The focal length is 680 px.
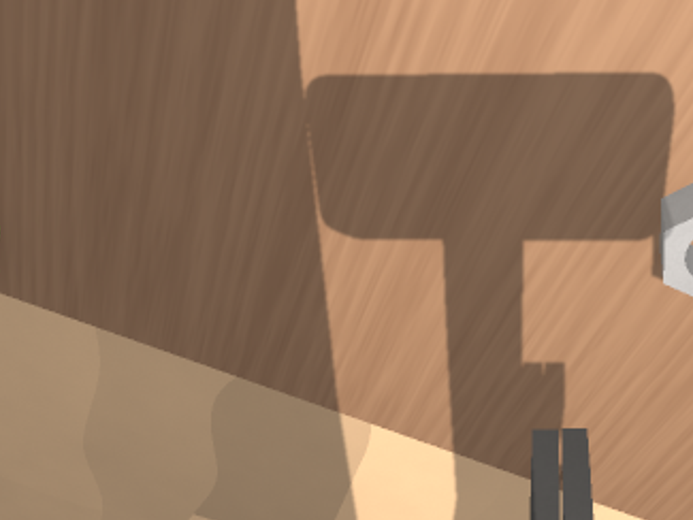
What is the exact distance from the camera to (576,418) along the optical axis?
0.652 ft

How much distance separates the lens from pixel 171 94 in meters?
0.172

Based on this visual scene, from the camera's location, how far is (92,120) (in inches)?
7.23

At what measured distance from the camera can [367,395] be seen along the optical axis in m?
0.218

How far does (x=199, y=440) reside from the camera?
0.842 ft

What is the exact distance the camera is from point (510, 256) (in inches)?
6.67
